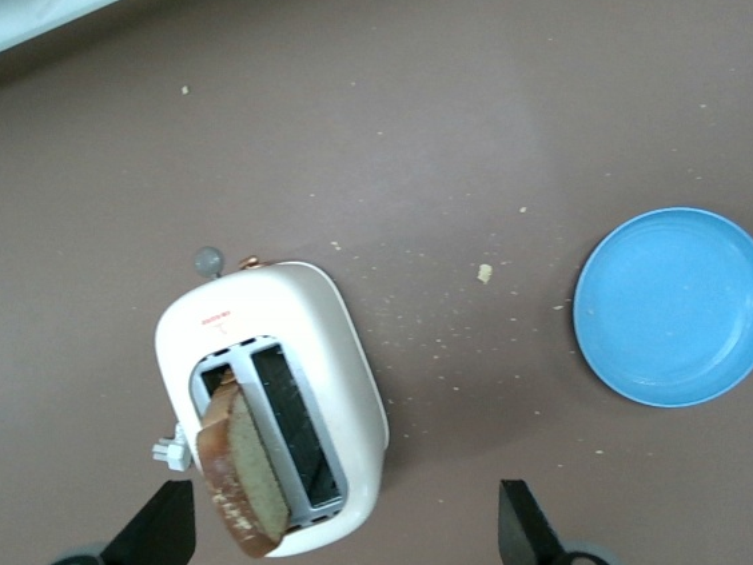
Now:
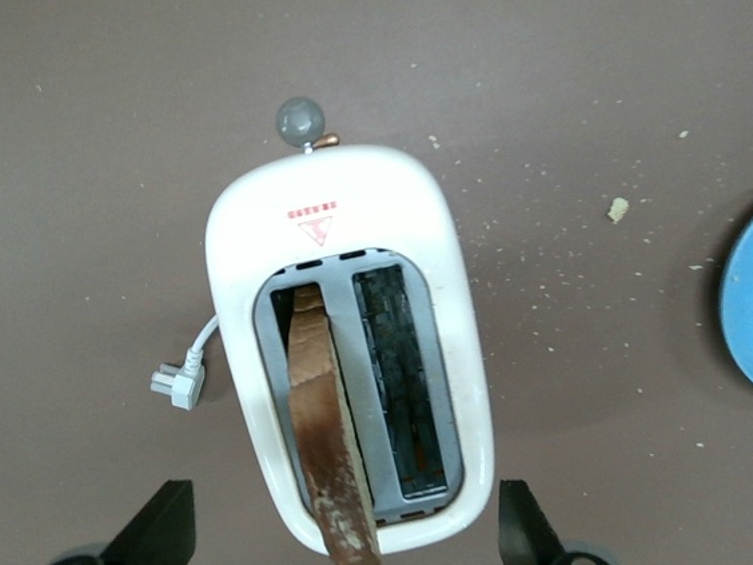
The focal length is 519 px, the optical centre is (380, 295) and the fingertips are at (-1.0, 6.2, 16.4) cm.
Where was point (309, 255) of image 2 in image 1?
[218, 346]
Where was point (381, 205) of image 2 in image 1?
[258, 307]
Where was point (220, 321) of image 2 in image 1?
[171, 397]
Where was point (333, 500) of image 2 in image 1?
[224, 496]
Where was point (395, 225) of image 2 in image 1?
[270, 319]
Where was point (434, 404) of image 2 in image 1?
[319, 437]
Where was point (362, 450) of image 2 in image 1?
[277, 475]
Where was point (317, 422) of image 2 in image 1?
[211, 448]
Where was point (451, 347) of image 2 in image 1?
[321, 395]
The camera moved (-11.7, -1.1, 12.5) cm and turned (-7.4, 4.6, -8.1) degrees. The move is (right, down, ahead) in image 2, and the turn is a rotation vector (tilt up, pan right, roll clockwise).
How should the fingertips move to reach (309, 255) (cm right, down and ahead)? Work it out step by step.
Same point in image 1: (218, 346)
Lens distortion: small
Corrected for the turn = (218, 346) rotated by (7.4, -4.6, 8.1) degrees = (170, 253)
Parallax in x = 170 - 309 = -139 px
Pixels from centre = 170 - 380 = -210 px
Depth = (focal length × move right - pixels from centre × move ahead) / parallax = (519 × (-11.7) - (-210) × 12.5) / (-139) = (-6072.3 - (-2625)) / (-139) = -3447.3 / (-139) = 24.8 cm
Right of the camera = (x - centre x) × depth / focal length = (309 - 380) × 24.8 / 519 = -3.4 cm
Down from the camera = (y - centre y) × depth / focal length = (255 - 295) × 24.8 / 519 = -1.9 cm
From the fingertips = (right, down, depth) - fingertips = (-3.4, -1.9, 24.8) - (-1.0, 6.2, 16.4) = (-2.4, -8.1, 8.4) cm
Between the fingers? no
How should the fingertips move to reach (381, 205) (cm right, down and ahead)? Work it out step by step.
Same point in image 1: (258, 307)
Lens distortion: small
Corrected for the turn = (258, 307) rotated by (7.4, -4.6, 8.1) degrees = (216, 219)
Parallax in x = 216 - 381 = -165 px
Pixels from centre = 216 - 380 = -164 px
Depth = (focal length × move right - pixels from centre × move ahead) / parallax = (519 × (-11.7) - (-164) × 12.5) / (-165) = (-6072.3 - (-2050)) / (-165) = -4022.3 / (-165) = 24.4 cm
Right of the camera = (x - centre x) × depth / focal length = (381 - 380) × 24.4 / 519 = 0.0 cm
Down from the camera = (y - centre y) × depth / focal length = (205 - 295) × 24.4 / 519 = -4.2 cm
From the fingertips = (right, down, depth) - fingertips = (0.0, -4.2, 24.4) - (-1.0, 6.2, 16.4) = (1.0, -10.4, 8.0) cm
Between the fingers? no
